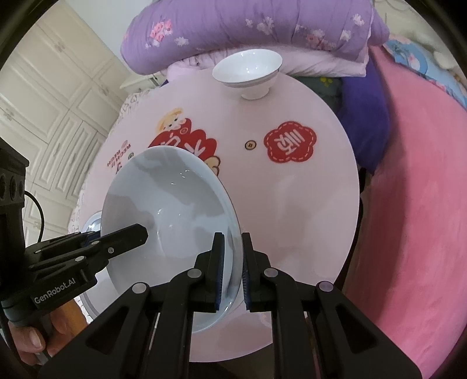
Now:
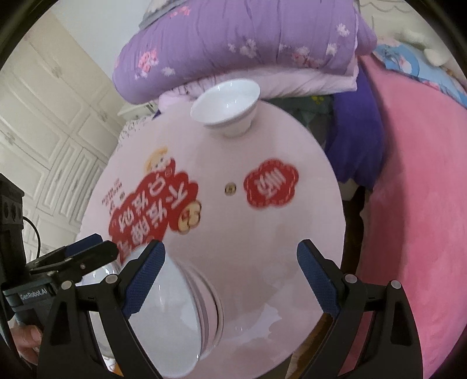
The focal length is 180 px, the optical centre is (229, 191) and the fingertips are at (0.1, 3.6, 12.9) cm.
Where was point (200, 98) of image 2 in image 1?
[220, 62]
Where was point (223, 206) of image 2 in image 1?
[243, 160]
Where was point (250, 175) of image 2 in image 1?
[270, 134]
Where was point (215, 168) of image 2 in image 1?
[234, 127]
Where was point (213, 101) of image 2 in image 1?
[235, 65]
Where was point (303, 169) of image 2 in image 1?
[321, 132]
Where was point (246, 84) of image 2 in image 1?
[268, 53]
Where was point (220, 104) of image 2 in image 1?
[242, 69]
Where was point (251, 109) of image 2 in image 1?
[275, 73]
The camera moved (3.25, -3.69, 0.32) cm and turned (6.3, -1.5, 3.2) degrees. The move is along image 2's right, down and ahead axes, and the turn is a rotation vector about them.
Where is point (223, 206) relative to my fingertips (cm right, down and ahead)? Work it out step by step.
Same point in image 1: (243, 160)
Lens distortion: small
Corrected for the turn = (243, 160) rotated by (-6.3, 1.5, -3.2) degrees = (246, 179)
Shift in y = 179 - 206 = -27 px
Pixels from centre = 179 - 191 = -12 px
Depth = (focal length * move down - pixels from centre * move ahead) / shift = (180 * (-3.69) - (-12) * 0.32) / (-27) = (-664.2 - (-3.84)) / (-27) = -660.36 / (-27) = 24.5 cm
Right of the camera = (x - centre x) * depth / focal length = (223 - 229) * 24.5 / 180 = -0.8 cm
Down from the camera = (y - centre y) * depth / focal length = (206 - 191) * 24.5 / 180 = 2.0 cm
Offset = (right, down, depth) - fingertips = (-0.8, 2.0, 24.5) - (0.1, 3.6, 12.9) = (-0.9, -1.6, 11.6) cm
Is that point where the fingertips would close? no
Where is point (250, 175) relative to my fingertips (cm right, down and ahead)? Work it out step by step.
Same point in image 1: (270, 134)
Lens distortion: too large to triangulate
Depth by eye ≈ 25.0 cm
Right of the camera = (x - centre x) * depth / focal length = (250 - 229) * 25.0 / 180 = 2.9 cm
Down from the camera = (y - centre y) * depth / focal length = (175 - 191) * 25.0 / 180 = -2.2 cm
Offset = (right, down, depth) - fingertips = (2.9, -2.2, 25.0) - (0.1, 3.6, 12.9) = (2.8, -5.8, 12.1) cm
Is that point where the fingertips would close? no
